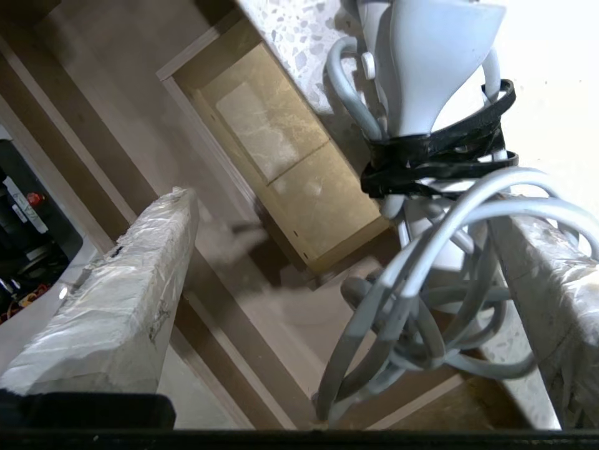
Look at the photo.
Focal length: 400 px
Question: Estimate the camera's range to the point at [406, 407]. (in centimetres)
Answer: That's 65.2 centimeters.

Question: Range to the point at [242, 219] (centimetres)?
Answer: About 73.2 centimeters.

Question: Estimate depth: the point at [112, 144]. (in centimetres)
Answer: 72.9 centimeters, roughly.

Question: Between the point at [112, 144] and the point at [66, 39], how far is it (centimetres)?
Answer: About 19.4 centimeters.

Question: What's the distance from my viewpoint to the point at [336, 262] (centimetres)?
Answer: Approximately 63.1 centimeters.

